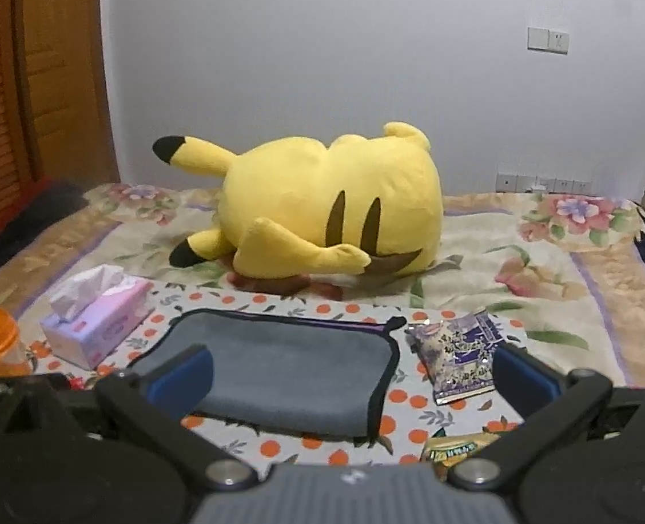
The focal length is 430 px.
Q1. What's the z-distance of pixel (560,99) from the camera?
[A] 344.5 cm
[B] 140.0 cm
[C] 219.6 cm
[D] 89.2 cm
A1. B

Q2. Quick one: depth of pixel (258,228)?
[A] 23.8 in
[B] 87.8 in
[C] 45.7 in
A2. A

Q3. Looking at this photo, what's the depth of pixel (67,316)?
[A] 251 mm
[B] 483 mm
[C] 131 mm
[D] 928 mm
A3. B

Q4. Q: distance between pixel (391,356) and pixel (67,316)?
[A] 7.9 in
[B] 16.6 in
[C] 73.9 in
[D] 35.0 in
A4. B

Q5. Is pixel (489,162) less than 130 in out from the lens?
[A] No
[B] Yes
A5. B

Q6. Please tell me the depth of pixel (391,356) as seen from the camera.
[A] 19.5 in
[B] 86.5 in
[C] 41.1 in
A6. A

